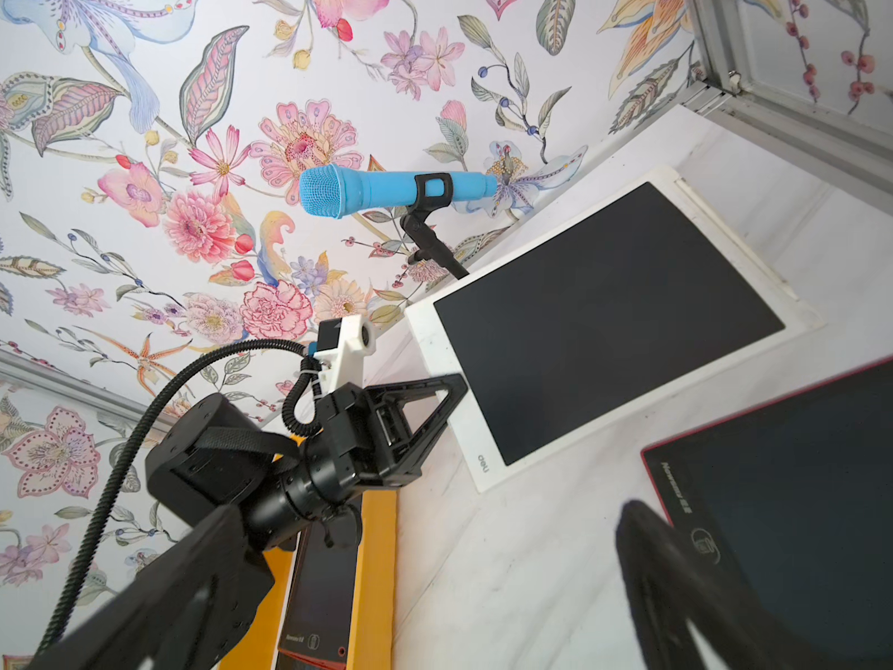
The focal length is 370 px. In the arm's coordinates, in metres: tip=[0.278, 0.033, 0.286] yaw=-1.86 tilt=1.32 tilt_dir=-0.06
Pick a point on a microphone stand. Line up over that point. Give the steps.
Microphone stand: pixel (433, 249)
Going straight down, the gripper lands at: (708, 645)
Offset right in the picture: about -0.097 m
Offset up in the picture: about 0.333 m
Picture right, in the arm's axes = (cos(yaw), sin(yaw)) = (cos(-1.86), sin(-1.86)) = (-0.285, -0.958)
Picture up, in the arm's axes = (-sin(yaw), cos(yaw)) = (0.958, -0.285)
Move = offset right * picture right + offset up * picture up = -0.097 * (-0.285, -0.958) + 0.333 * (0.958, -0.285) = (0.347, -0.002) m
Target = tip + move = (0.278, 0.033) + (0.347, -0.002) = (0.625, 0.031) m
Length of the move = sqrt(0.347^2 + (-0.002)^2) = 0.347 m
Lined up already (within 0.02 m)? 0.347 >= 0.02, so no
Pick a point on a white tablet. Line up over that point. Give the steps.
White tablet: pixel (638, 301)
Going straight down, the gripper lands at: (708, 645)
Offset right in the picture: about 0.061 m, ignoring height (the point only appears left of the landing spot because of the viewpoint)
Offset up in the picture: about 0.169 m
Picture right, in the arm's axes = (cos(yaw), sin(yaw)) = (cos(-1.86), sin(-1.86)) = (-0.285, -0.958)
Picture up, in the arm's axes = (-sin(yaw), cos(yaw)) = (0.958, -0.285)
Move = offset right * picture right + offset up * picture up = 0.061 * (-0.285, -0.958) + 0.169 * (0.958, -0.285) = (0.145, -0.107) m
Target = tip + move = (0.278, 0.033) + (0.145, -0.107) = (0.423, -0.074) m
Length of the move = sqrt(0.145^2 + (-0.107)^2) = 0.180 m
Lined up already (within 0.02 m)? 0.180 >= 0.02, so no
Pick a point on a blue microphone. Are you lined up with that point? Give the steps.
Blue microphone: pixel (340, 191)
Going straight down, the gripper lands at: (708, 645)
Offset right in the picture: about -0.107 m
Offset up in the picture: about 0.301 m
Picture right, in the arm's axes = (cos(yaw), sin(yaw)) = (cos(-1.86), sin(-1.86)) = (-0.285, -0.958)
Picture up, in the arm's axes = (-sin(yaw), cos(yaw)) = (0.958, -0.285)
Move = offset right * picture right + offset up * picture up = -0.107 * (-0.285, -0.958) + 0.301 * (0.958, -0.285) = (0.319, 0.017) m
Target = tip + move = (0.278, 0.033) + (0.319, 0.017) = (0.597, 0.050) m
Length of the move = sqrt(0.319^2 + 0.017^2) = 0.319 m
Lined up (within 0.02 m)? 0.319 >= 0.02, so no
